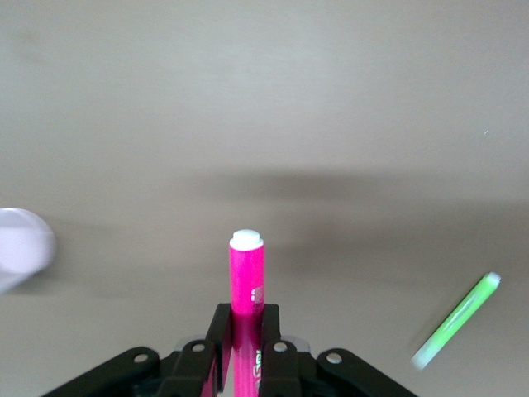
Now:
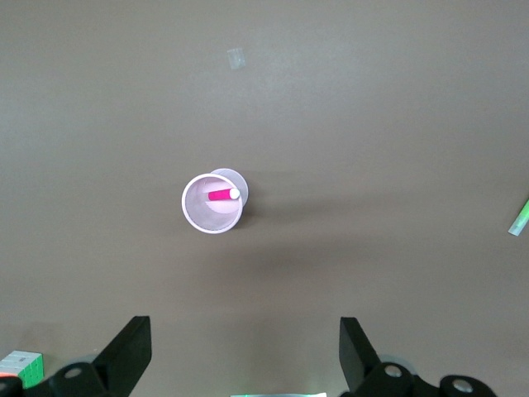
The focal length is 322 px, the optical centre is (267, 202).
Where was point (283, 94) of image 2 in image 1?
[100, 118]
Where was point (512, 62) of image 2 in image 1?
[444, 126]
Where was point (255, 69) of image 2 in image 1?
[58, 72]
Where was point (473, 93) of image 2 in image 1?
[382, 161]
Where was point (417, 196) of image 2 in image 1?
[288, 294]
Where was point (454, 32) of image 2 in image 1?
[363, 64]
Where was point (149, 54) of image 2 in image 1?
out of view
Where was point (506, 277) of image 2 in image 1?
out of view
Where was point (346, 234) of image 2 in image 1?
[187, 328]
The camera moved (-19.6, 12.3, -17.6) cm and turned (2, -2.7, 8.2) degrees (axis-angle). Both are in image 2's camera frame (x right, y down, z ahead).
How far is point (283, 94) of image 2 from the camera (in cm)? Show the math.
Same point in image 1: (100, 118)
Lens distortion: small
Without the rotation = (100, 118) rotated by (-2, 2.7, -8.2) degrees = (111, 154)
Shift in x = 111 − 283 = -172 px
Pixels from centre = 111 − 267 = -156 px
Depth = (focal length × move right − pixels from centre × move ahead) / shift = (322 × (-19.6) − (-156) × (-17.6)) / (-172) = (-6311.2 − 2745.6) / (-172) = -9056.8 / (-172) = 52.7 cm
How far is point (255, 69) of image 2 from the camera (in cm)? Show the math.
Same point in image 1: (58, 72)
Lens distortion: small
Without the rotation = (58, 72) rotated by (-2, 2.7, -8.2) degrees = (66, 117)
Shift in x = 66 − 255 = -189 px
Pixels from centre = 66 − 267 = -201 px
Depth = (focal length × move right − pixels from centre × move ahead) / shift = (322 × (-19.6) − (-201) × (-17.6)) / (-189) = (-6311.2 − 3537.6) / (-189) = -9848.8 / (-189) = 52.1 cm
